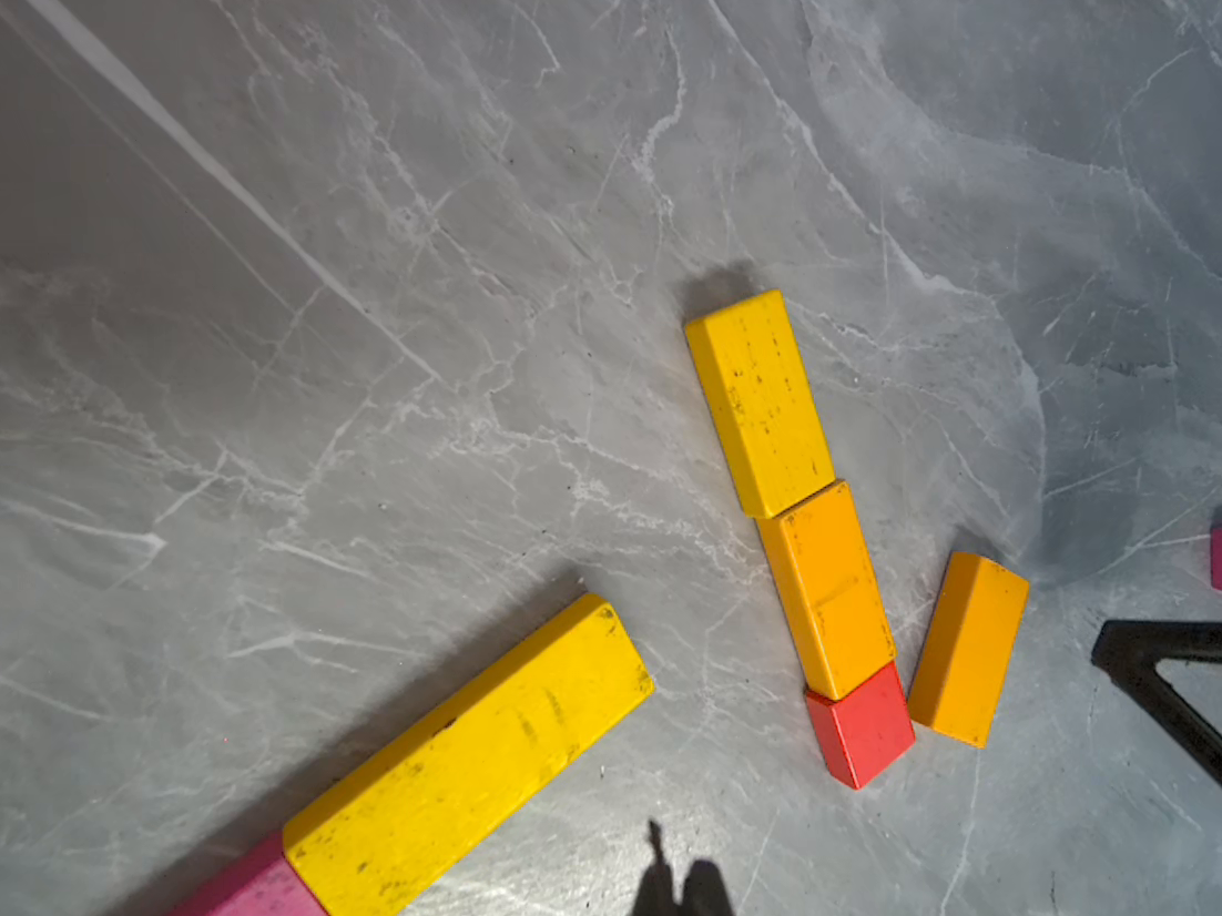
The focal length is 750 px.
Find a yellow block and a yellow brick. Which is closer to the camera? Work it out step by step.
Yellow block: at (403, 817), depth: about 17.8 cm
Yellow brick: at (816, 540), depth: about 23.3 cm
Depths: 17.8 < 23.3
Closer: yellow block
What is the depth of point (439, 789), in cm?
18.2
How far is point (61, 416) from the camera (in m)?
0.16
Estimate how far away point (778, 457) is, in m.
0.23
